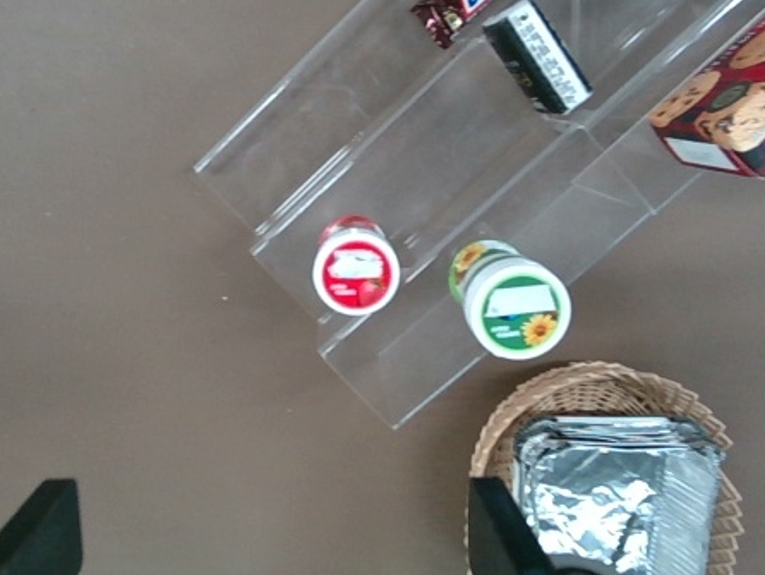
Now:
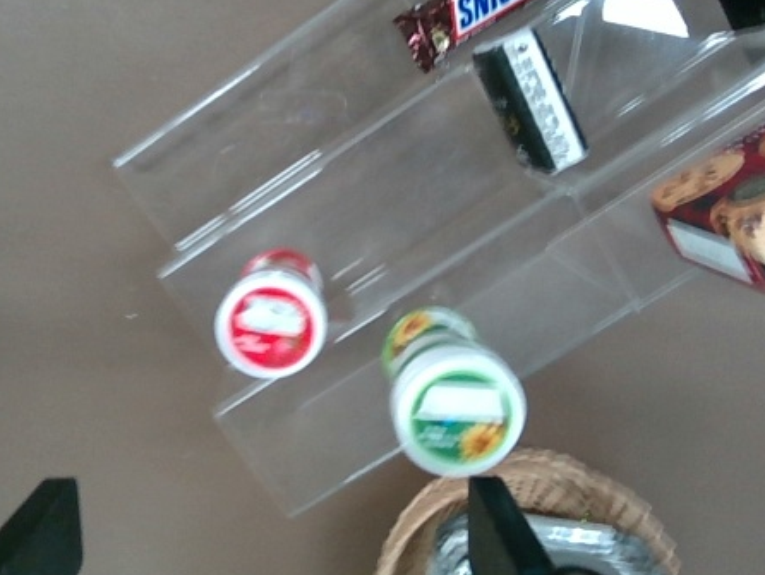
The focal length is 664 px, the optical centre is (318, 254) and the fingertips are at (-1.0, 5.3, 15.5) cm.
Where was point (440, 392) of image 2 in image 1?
[501, 294]
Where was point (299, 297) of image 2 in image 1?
[375, 246]
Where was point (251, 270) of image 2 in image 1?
[329, 235]
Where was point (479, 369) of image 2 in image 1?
[529, 273]
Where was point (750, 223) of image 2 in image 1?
[725, 122]
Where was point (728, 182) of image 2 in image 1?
[707, 94]
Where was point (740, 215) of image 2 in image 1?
[717, 117]
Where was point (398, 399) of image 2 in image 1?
[469, 308]
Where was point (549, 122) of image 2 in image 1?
[556, 72]
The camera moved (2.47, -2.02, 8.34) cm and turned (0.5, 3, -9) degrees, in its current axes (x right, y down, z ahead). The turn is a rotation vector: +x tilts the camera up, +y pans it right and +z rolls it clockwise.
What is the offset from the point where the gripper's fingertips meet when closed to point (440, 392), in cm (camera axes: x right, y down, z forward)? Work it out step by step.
Match in image 1: (501, 294)
Lens distortion: small
Corrected for the turn = (501, 294) rotated by (-0.5, -3, 9) degrees = (456, 324)
Shift in y = 324 - 392 = -68 px
Pixels from centre = 324 - 254 = 70 px
Depth = (focal length · move down - pixels from centre · move ahead) / shift = (664 · (-2.02) - 70 · 8.34) / (-68) = (-1341.28 - 583.8) / (-68) = -1925.08 / (-68) = 28.3 cm
Right of the camera = (x - centre x) · depth / focal length = (440 - 318) · 28.3 / 664 = 5.2 cm
Down from the camera = (y - centre y) · depth / focal length = (392 - 254) · 28.3 / 664 = 5.9 cm
From the fingertips = (right, down, depth) - fingertips = (5.2, 5.9, 28.3) - (-1.0, 5.3, 15.5) = (6.2, 0.6, 12.8) cm
Between the fingers? no
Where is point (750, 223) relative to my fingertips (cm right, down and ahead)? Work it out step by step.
Match in image 1: (725, 122)
Lens distortion: small
Corrected for the turn = (725, 122) rotated by (-0.5, -3, 9) degrees = (693, 192)
Shift in x = 693 - 750 = -57 px
Pixels from centre = 693 - 318 = 375 px
Depth = (focal length · move right - pixels from centre · move ahead) / shift = (664 · 2.47 - 375 · 8.34) / (-57) = (1640.08 - 3127.5) / (-57) = -1487.42 / (-57) = 26.1 cm
Right of the camera ≈ 17.2 cm
Down from the camera ≈ -1.2 cm
From the fingertips = (right, down, depth) - fingertips = (17.2, -1.2, 26.1) - (-1.0, 5.3, 15.5) = (18.2, -6.5, 10.6) cm
Between the fingers? no
